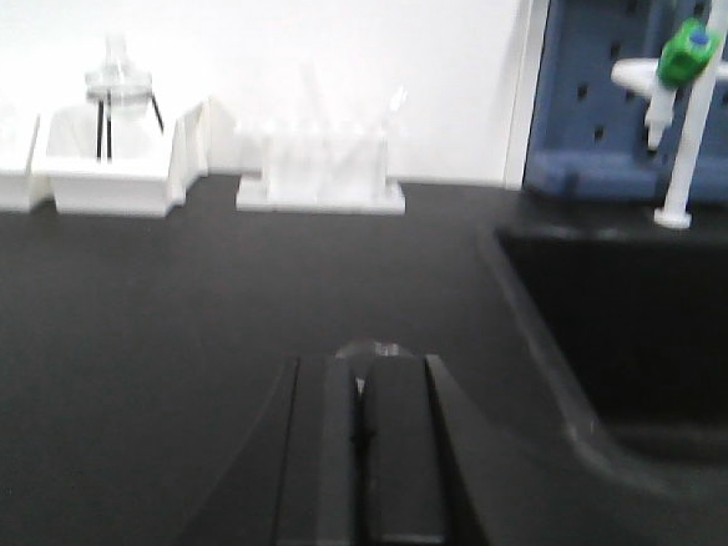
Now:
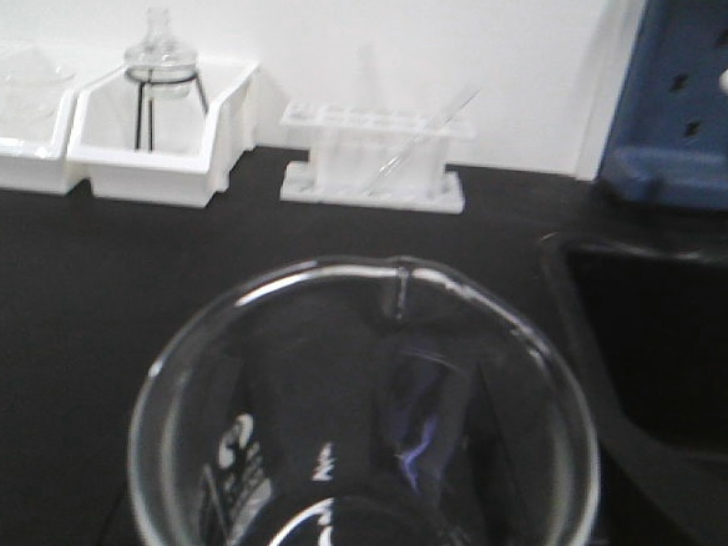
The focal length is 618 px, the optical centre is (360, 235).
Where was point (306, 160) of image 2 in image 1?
[257, 176]
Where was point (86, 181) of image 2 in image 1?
[49, 199]
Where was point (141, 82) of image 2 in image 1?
[100, 101]
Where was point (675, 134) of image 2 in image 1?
[585, 137]
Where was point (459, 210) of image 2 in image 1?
[401, 211]
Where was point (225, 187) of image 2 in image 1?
[183, 202]
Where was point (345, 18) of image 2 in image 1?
[288, 49]
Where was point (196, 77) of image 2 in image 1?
[152, 97]
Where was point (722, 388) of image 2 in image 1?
[652, 358]
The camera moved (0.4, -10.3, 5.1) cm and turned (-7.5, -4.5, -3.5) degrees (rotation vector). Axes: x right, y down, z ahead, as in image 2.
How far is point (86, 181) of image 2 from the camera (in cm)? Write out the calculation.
Same point in image 1: (49, 199)
Lens distortion: small
Corrected for the turn = (49, 199) rotated by (7.5, 4.5, 3.5) degrees = (108, 102)
Disparity in y = 102 - 181 = -79 px
Pixels from centre = 102 - 235 = -133 px
Depth = (focal length * move down - pixels from centre * move ahead) / disparity = (618 * (-10.3) - (-133) * 5.1) / (-79) = (-6365.4 - (-678.3)) / (-79) = -5687.1 / (-79) = 72.0 cm
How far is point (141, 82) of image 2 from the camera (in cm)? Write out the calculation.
Same point in image 1: (100, 101)
Lens distortion: small
Corrected for the turn = (100, 101) rotated by (7.5, 4.5, 3.5) degrees = (158, 4)
Disparity in y = 4 - 82 = -78 px
Pixels from centre = 4 - 235 = -231 px
Depth = (focal length * move down - pixels from centre * move ahead) / disparity = (618 * (-10.3) - (-231) * 5.1) / (-78) = (-6365.4 - (-1178.1)) / (-78) = -5187.3 / (-78) = 66.5 cm
